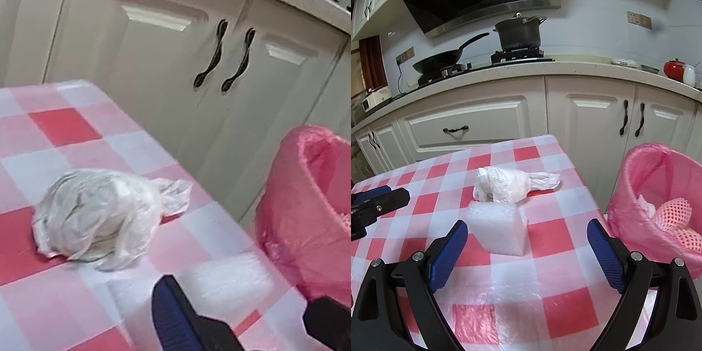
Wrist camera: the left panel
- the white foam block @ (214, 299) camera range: 19 centimetres.
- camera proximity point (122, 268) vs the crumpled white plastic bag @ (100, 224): The crumpled white plastic bag @ (100, 224).
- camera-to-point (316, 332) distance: 16 centimetres.
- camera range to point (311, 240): 35 centimetres.
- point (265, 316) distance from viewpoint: 31 centimetres.
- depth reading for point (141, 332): 24 centimetres.
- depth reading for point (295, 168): 38 centimetres.
